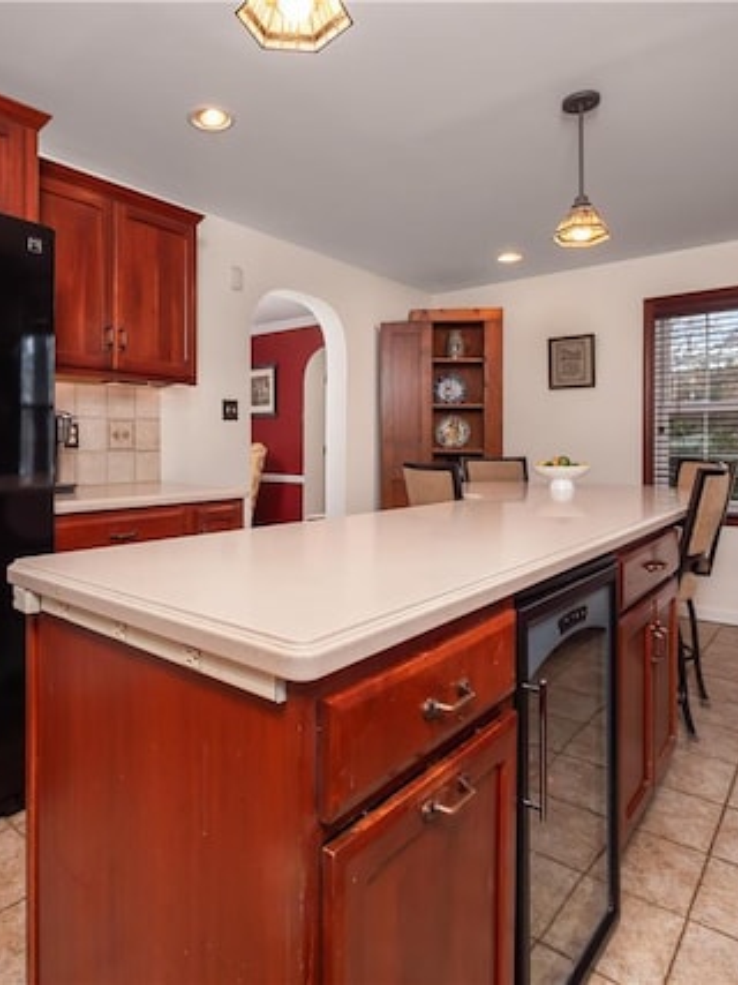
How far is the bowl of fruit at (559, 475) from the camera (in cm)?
244.1
